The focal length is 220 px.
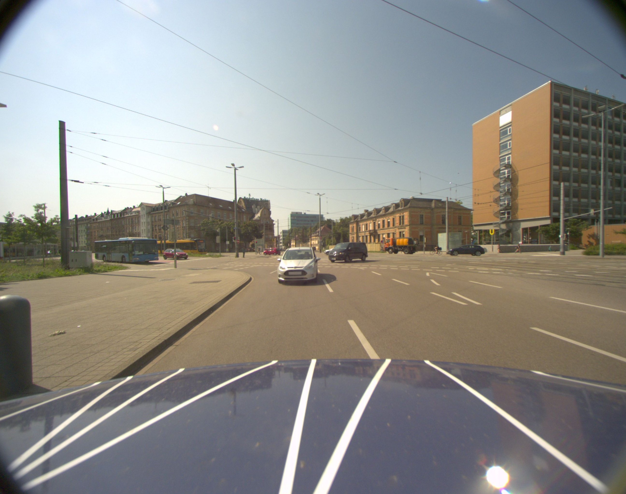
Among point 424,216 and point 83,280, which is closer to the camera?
point 83,280

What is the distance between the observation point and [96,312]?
5.96 meters

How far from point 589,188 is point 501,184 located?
18.7 metres

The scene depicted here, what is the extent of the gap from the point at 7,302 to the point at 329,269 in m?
14.1

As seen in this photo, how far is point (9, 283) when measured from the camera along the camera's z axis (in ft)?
33.3

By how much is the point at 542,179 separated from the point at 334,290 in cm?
7020

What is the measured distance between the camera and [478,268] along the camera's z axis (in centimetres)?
1484

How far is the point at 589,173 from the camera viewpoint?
54616 millimetres

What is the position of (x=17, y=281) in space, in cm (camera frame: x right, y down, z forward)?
(-1413, 155, 1047)

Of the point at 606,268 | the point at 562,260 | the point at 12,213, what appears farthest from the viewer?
the point at 12,213

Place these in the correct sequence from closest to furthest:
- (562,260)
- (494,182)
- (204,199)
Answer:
(562,260), (494,182), (204,199)

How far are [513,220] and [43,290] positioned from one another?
262 feet

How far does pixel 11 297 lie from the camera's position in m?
7.75

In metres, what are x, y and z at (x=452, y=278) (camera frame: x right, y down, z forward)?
(6.82, 1.43, 10.85)

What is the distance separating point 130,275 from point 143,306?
33.4ft

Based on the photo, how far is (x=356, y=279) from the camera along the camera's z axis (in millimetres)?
10737

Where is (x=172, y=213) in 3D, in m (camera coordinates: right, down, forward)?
(-47.31, -11.88, 73.40)

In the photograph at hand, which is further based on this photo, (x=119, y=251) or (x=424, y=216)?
(x=424, y=216)

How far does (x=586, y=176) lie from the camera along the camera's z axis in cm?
5415

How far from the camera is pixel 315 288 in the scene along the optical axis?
29.4 ft

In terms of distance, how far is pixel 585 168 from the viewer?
54.3m

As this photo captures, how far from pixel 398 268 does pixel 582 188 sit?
237 ft

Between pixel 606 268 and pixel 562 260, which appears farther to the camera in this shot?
pixel 562 260
